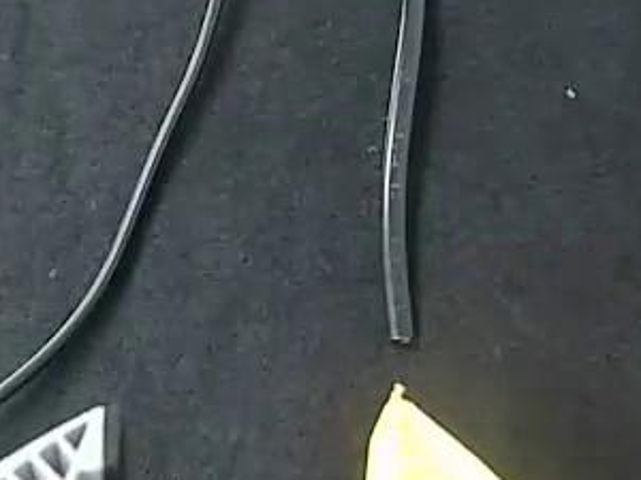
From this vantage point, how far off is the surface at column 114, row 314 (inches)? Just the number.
7.7

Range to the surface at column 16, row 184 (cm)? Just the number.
20.9

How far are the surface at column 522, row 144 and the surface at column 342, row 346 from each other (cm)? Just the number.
5.8

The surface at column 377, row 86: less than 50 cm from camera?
yes

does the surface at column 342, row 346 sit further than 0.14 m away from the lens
yes

